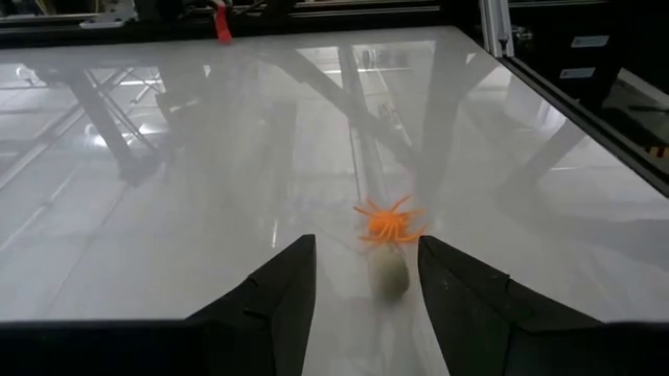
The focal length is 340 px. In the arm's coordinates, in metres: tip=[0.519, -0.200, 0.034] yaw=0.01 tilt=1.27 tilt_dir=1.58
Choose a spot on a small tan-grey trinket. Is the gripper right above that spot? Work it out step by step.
Small tan-grey trinket: at (389, 274)
Going straight down, the gripper lands at: (364, 307)
Error right in the image ≈ 0.011 m
Error up in the image ≈ 0.015 m
Image right, in the arm's axes = (cos(yaw), sin(yaw)) = (cos(0.01), sin(0.01)) = (1.000, 0.010)
Image up, in the arm's axes = (-sin(yaw), cos(yaw)) = (-0.010, 1.000)
Move = error right × image right + error up × image up = 0.011 × (1.000, 0.010) + 0.015 × (-0.010, 1.000) = (0.011, 0.015) m
New position = tip + move = (0.519, -0.200) + (0.011, 0.015) = (0.530, -0.185) m
Distance to move = √(0.011² + 0.015²) = 0.019 m
Lined up (within 0.02 m)? 0.019 < 0.02, so yes
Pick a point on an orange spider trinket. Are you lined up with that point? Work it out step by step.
Orange spider trinket: at (389, 221)
Going straight down, the gripper lands at: (364, 307)
Error right in the image ≈ 0.015 m
Error up in the image ≈ 0.044 m
Image right, in the arm's axes = (cos(yaw), sin(yaw)) = (cos(0.01), sin(0.01)) = (1.000, 0.010)
Image up, in the arm's axes = (-sin(yaw), cos(yaw)) = (-0.010, 1.000)
Move = error right × image right + error up × image up = 0.015 × (1.000, 0.010) + 0.044 × (-0.010, 1.000) = (0.015, 0.044) m
New position = tip + move = (0.519, -0.200) + (0.015, 0.044) = (0.534, -0.156) m
Distance to move = √(0.015² + 0.044²) = 0.046 m
Lined up (within 0.02 m)? 0.046 ≥ 0.02, so no
